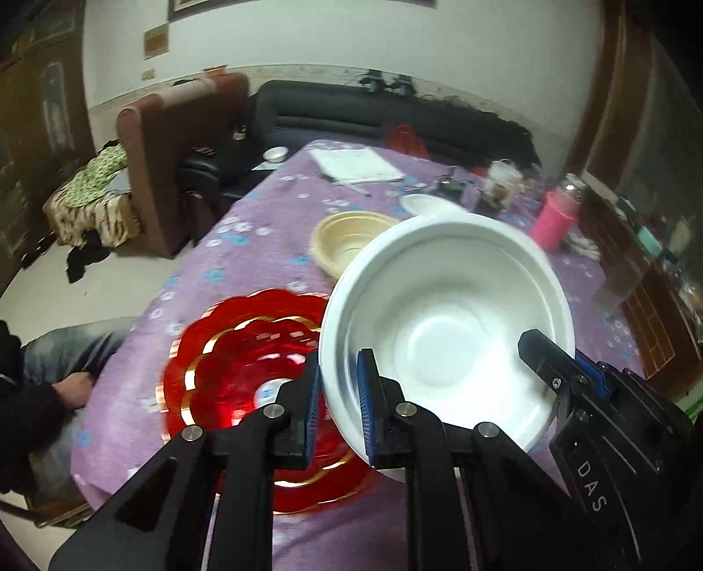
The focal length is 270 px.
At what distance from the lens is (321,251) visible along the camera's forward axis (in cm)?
32.2

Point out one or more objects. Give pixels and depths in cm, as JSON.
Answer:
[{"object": "white bowl", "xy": [448, 325], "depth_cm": 15.3}]

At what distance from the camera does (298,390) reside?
93 mm

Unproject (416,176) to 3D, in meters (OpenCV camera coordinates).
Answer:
(0.188, -0.268, 0.595)

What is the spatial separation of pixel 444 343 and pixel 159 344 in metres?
0.276

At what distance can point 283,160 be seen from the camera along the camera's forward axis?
4.551 ft

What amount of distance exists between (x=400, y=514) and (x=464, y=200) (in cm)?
55.2

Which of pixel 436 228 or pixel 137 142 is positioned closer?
pixel 436 228

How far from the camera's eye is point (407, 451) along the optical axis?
2.58 inches

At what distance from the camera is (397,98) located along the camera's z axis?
1251 mm

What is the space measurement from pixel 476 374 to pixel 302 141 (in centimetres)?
153.2

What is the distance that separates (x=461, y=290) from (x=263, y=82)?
6.427 feet

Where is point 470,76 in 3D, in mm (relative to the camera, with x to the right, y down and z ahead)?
(816, -1304, 1138)

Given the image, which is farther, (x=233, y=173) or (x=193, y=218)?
(x=193, y=218)

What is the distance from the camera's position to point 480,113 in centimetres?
123.0

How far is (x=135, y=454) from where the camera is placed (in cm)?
16.0

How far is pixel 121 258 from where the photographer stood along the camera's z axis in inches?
52.37

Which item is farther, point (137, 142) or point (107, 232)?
point (107, 232)
